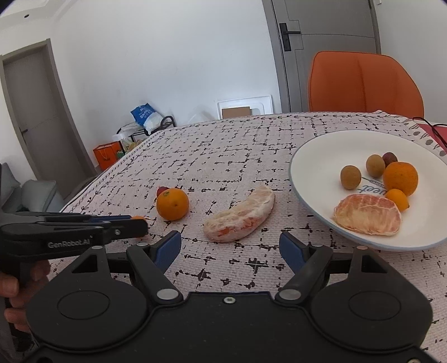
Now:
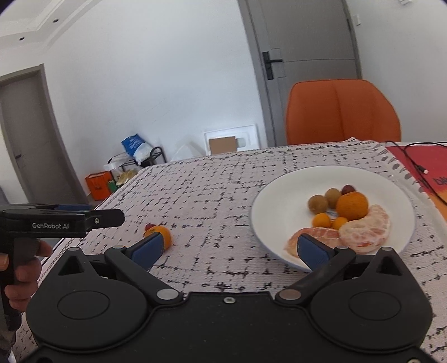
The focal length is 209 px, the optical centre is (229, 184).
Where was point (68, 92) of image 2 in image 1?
[76, 64]
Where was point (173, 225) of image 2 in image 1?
[190, 189]
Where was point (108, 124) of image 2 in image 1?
[117, 95]
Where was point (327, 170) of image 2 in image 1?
[366, 135]
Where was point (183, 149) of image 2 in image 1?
[195, 118]
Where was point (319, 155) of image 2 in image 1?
[349, 123]
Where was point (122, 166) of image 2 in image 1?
[131, 136]
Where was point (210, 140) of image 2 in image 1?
[223, 110]
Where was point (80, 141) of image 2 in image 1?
[88, 112]
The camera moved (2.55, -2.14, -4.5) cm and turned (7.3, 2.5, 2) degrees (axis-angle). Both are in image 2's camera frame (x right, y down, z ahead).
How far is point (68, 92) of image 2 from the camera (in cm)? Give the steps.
In image 1: (76, 64)
Lens distortion: too large to triangulate
Depth by eye ≈ 180.9 cm
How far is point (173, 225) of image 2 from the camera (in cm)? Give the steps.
In image 1: (190, 189)
Lens distortion: small
Corrected for the turn = (190, 189) rotated by (-7.3, -2.5, -2) degrees = (181, 218)
Parallax in x = 181 - 173 = 8 px, too small to triangulate
Depth by eye ≈ 31.8 cm
